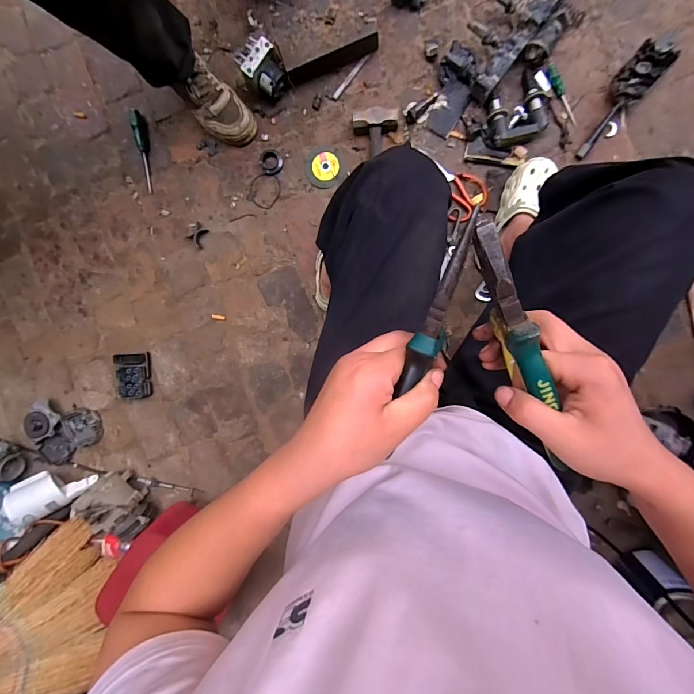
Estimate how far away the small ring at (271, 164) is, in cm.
86.9
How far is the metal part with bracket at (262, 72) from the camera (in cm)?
81.9
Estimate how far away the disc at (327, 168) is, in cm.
87.6
